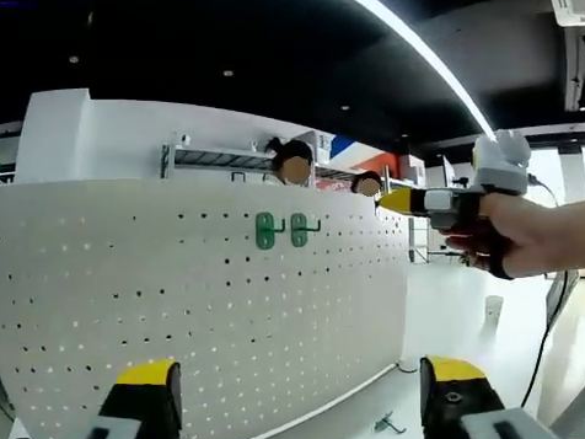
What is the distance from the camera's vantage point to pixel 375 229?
0.45 m

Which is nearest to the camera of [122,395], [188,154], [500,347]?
[122,395]

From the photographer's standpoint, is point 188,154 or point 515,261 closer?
point 515,261

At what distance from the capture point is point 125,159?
2.26m

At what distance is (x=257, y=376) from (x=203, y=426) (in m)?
0.11

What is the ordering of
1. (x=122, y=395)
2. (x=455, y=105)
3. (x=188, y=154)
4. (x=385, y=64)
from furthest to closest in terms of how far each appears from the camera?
(x=455, y=105) → (x=385, y=64) → (x=188, y=154) → (x=122, y=395)

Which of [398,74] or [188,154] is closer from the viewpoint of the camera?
[188,154]

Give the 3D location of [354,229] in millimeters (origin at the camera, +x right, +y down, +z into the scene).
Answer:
(100, 15, 412)

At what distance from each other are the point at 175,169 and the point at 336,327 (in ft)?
8.83

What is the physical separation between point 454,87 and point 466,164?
3147 millimetres

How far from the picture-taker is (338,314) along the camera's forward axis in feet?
1.27

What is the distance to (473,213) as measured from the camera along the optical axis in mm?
222

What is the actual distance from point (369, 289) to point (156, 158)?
2690 mm

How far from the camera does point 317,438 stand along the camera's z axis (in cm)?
28.7

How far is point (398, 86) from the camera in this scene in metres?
2.85

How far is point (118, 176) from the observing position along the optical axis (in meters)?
2.21

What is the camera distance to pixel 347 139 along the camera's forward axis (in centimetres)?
423.6

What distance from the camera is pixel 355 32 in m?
1.99

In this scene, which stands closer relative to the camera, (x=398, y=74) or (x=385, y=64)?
(x=385, y=64)

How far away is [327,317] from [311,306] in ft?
0.13

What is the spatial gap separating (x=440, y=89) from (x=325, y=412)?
381.9 cm

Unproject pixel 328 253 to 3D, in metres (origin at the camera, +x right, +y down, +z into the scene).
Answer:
(0.053, 0.050, 0.376)

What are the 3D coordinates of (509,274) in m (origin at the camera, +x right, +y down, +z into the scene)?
(0.235, 0.054, 0.204)
